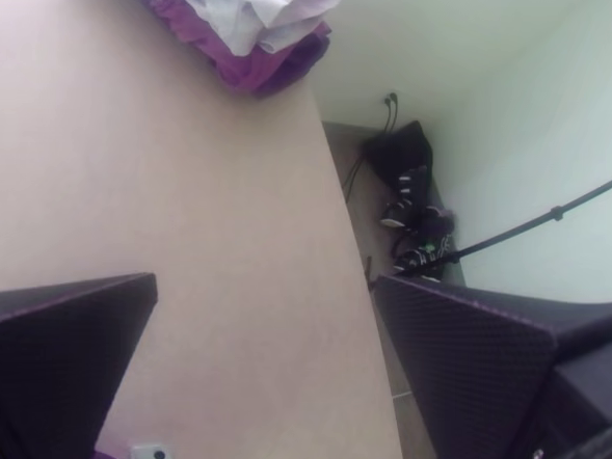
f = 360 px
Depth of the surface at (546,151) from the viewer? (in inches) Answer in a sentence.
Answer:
The surface at (546,151) sits 46.6 inches from the camera.
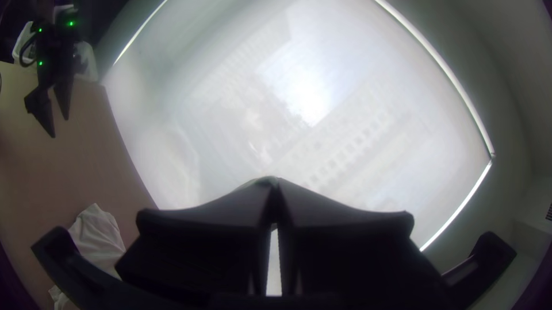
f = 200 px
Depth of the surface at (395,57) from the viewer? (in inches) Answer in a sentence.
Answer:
The surface at (395,57) sits 26.1 inches from the camera.
